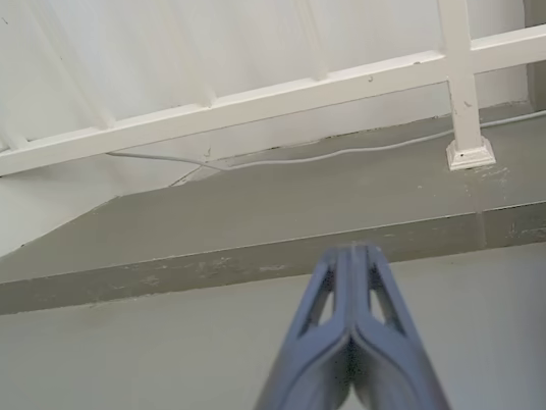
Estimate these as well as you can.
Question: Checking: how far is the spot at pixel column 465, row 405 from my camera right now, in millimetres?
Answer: It's about 534 mm away.

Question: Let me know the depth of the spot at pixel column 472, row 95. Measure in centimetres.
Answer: 72.8 cm.

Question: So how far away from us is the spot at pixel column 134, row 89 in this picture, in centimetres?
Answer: The spot at pixel column 134, row 89 sits about 112.4 cm away.

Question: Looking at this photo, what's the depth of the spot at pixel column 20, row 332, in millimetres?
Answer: That's 949 mm.

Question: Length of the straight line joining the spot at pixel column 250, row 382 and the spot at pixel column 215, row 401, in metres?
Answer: Roughly 0.051 m in a straight line.

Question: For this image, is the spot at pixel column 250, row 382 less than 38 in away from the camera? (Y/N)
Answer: Y.

